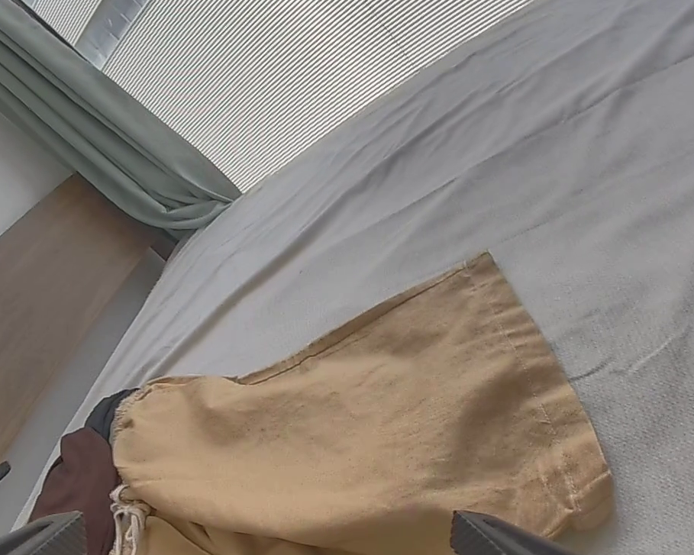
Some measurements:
[request] How much distance separates the camera from the spot at (432, 48)?
a: 1.096 m
b: 0.512 m
[reply] a
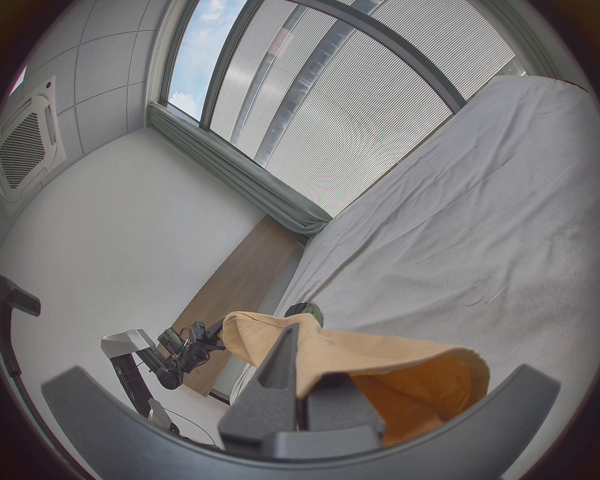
[request] How much distance separates the camera from the spot at (266, 264)?
a: 0.494 m
b: 1.268 m
c: 0.791 m
[reply] b
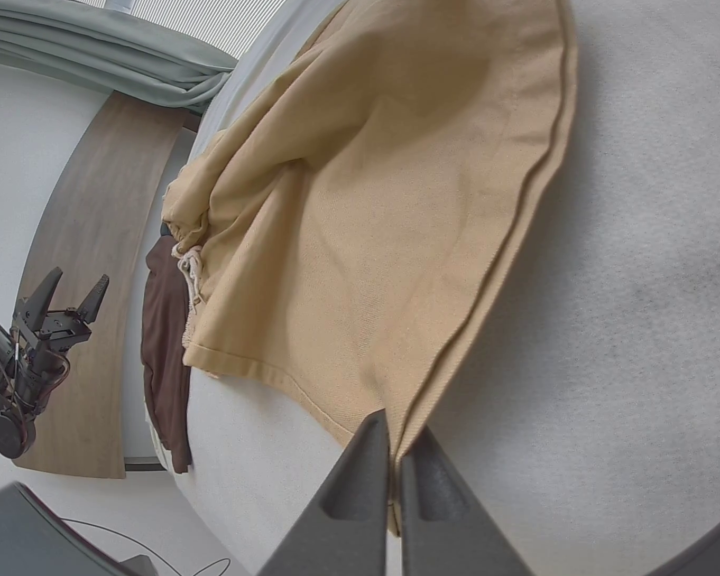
[request] How much distance separates the camera from the spot at (271, 166)?
a: 0.177 m
b: 0.044 m
c: 0.088 m
[reply] a
